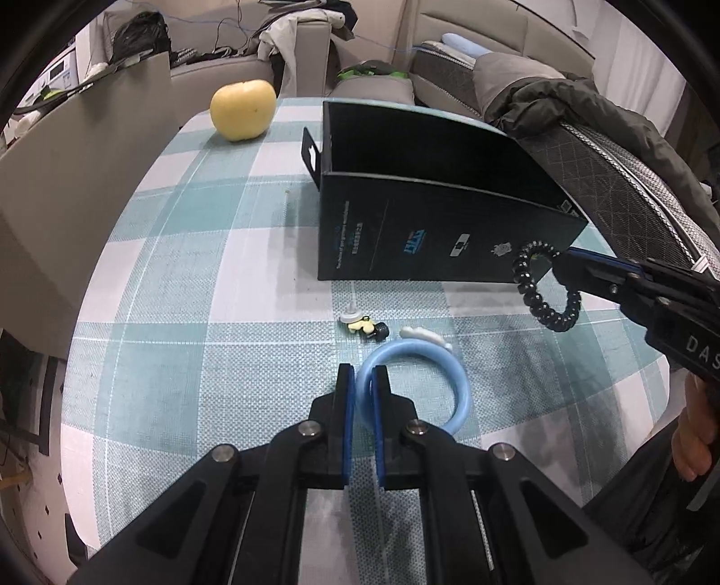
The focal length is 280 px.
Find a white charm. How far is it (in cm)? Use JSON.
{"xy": [423, 334], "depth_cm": 15.1}
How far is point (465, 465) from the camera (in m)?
0.067
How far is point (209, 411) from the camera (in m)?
0.114
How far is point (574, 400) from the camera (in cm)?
14.1
